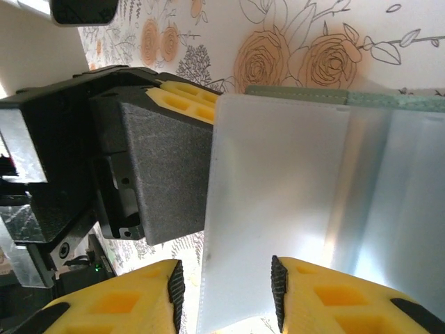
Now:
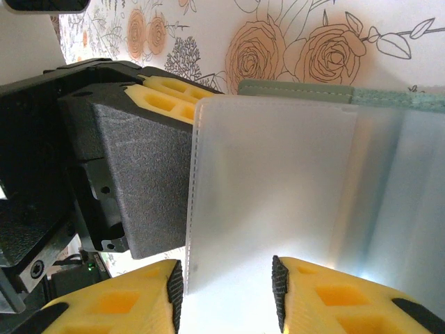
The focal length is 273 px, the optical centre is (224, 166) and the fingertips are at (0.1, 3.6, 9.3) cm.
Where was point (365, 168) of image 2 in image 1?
[358, 163]
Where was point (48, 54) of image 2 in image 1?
[76, 61]
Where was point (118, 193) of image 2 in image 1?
[138, 182]
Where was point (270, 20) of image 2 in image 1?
[275, 30]
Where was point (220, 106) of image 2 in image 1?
[235, 104]
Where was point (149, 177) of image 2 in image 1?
[166, 168]
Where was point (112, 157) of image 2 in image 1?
[134, 150]
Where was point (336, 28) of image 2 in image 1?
[335, 37]
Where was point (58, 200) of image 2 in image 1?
[84, 187]
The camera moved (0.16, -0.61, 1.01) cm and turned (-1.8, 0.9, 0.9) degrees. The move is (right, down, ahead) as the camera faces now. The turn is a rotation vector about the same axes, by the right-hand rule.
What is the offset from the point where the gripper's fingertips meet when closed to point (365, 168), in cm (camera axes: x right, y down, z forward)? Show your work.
Match in image 1: (358, 163)
Lens distortion: small
Corrected for the turn = (358, 163) rotated by (1.8, -0.9, -0.9) degrees = (353, 152)
Shift in y = 152 - 168 = -16 px
Pixels from centre = 152 - 166 = -14 px
Depth = (focal length * move down - pixels from centre * move ahead) / shift = (273 * (-0.61) - (-14) * 1.01) / (-16) = (-166.53 - (-14.14)) / (-16) = -152.39 / (-16) = 9.5 cm
Right of the camera = (x - centre x) * depth / focal length = (365 - 224) * 9.5 / 273 = 4.9 cm
Down from the camera = (y - centre y) * depth / focal length = (168 - 166) * 9.5 / 273 = 0.1 cm
From the fingertips = (right, down, depth) - fingertips = (4.9, 0.1, 9.5) - (0.1, 3.6, 9.3) = (4.8, -3.5, 0.2) cm
Would the fingertips close on that exact spot? no
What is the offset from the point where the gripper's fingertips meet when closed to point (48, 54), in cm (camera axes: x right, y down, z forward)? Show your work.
Match in image 1: (76, 61)
Lens distortion: small
Corrected for the turn = (76, 61) rotated by (1.8, -0.9, -0.9) degrees = (67, 52)
Shift in x = 67 - 48 = 19 px
Pixels from centre = 67 - 224 = -157 px
Depth = (focal length * move right - pixels from centre * move ahead) / shift = (273 * 0.16 - (-157) * 1.01) / 19 = (43.68 - (-158.57)) / 19 = 202.25 / 19 = 10.6 cm
Right of the camera = (x - centre x) * depth / focal length = (48 - 224) * 10.6 / 273 = -6.8 cm
Down from the camera = (y - centre y) * depth / focal length = (54 - 166) * 10.6 / 273 = -4.3 cm
From the fingertips = (right, down, depth) - fingertips = (-6.8, -4.3, 10.6) - (0.1, 3.6, 9.3) = (-6.9, -7.9, 1.3) cm
Would the fingertips close on that exact spot? no
